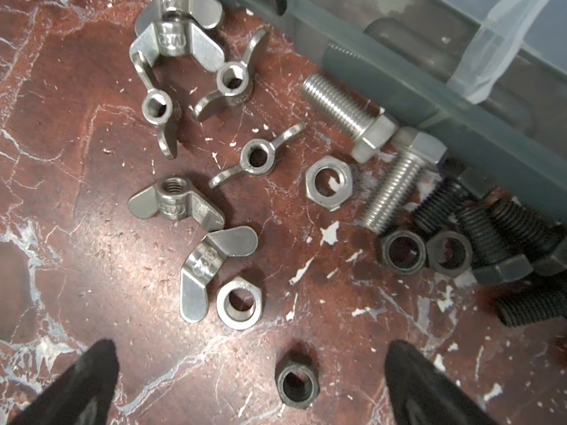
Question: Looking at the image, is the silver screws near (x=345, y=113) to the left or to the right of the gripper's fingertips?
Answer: Right

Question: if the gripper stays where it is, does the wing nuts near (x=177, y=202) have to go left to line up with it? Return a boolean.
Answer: False

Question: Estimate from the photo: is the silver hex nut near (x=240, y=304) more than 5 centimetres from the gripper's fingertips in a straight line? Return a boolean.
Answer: True

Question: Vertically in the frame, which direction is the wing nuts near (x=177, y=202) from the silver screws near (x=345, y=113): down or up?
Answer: Down

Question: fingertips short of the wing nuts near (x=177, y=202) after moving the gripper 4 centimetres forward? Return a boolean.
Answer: True

